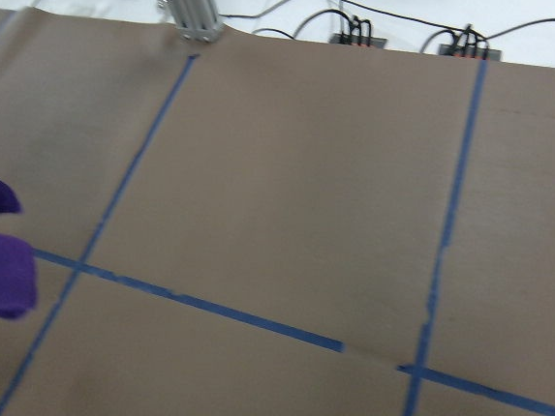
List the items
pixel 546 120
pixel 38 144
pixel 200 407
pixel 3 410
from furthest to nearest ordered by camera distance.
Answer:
pixel 38 144 > pixel 546 120 > pixel 3 410 > pixel 200 407

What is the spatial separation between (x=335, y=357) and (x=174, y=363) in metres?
0.16

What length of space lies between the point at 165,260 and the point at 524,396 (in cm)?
38.3

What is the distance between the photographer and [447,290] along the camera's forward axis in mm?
452

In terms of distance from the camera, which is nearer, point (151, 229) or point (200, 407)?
point (200, 407)

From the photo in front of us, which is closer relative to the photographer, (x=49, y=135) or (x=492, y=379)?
(x=492, y=379)

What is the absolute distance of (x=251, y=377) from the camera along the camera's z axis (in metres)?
0.44

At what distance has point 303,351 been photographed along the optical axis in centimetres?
44.7

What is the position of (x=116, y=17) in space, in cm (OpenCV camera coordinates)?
(-33.1, -39.2, 91.0)

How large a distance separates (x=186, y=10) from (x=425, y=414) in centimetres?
57.9

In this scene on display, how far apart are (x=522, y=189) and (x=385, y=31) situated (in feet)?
1.32

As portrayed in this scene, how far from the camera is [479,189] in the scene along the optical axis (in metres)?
0.50

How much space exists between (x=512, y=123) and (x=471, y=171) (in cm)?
8.5

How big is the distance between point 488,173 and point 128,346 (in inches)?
17.21

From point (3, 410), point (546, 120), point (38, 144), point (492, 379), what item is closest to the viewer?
point (492, 379)

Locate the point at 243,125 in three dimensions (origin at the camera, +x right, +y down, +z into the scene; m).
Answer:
(-0.045, -0.110, 0.592)

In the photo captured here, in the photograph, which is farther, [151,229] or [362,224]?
[151,229]

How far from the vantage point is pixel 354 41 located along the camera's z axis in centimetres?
71.9

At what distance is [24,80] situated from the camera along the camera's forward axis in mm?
705

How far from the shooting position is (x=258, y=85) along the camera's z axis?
0.62m

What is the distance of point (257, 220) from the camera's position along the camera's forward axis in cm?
52.3

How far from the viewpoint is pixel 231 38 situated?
67.1 cm

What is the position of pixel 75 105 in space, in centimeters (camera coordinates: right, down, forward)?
(-30.1, -15.2, 66.0)
